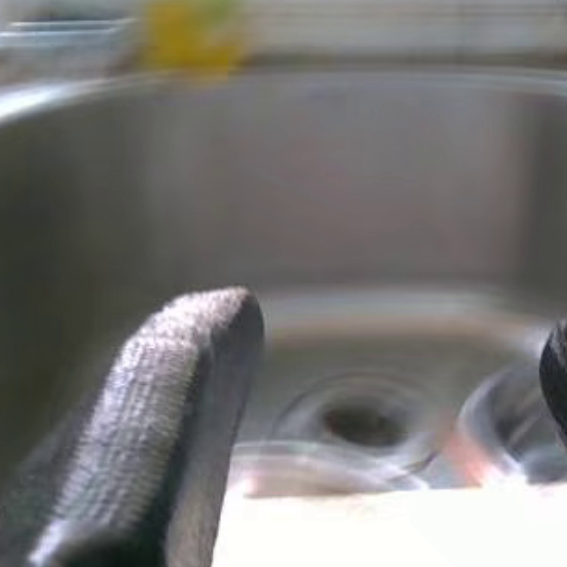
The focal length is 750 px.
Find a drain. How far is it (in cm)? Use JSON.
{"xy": [377, 415], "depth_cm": 51.8}
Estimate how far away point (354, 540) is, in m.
0.14
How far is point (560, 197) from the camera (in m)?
0.55
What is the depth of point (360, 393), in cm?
53.7
